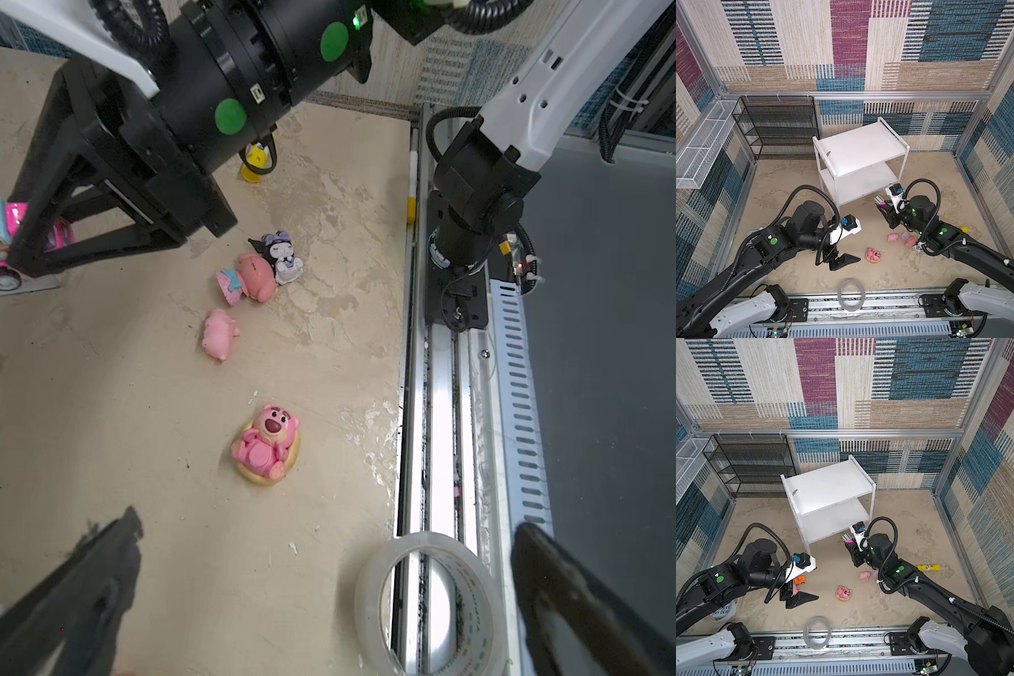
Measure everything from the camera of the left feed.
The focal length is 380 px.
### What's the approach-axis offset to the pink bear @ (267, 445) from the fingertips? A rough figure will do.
7 in ahead.

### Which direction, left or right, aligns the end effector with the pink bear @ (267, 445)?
Easy: left.

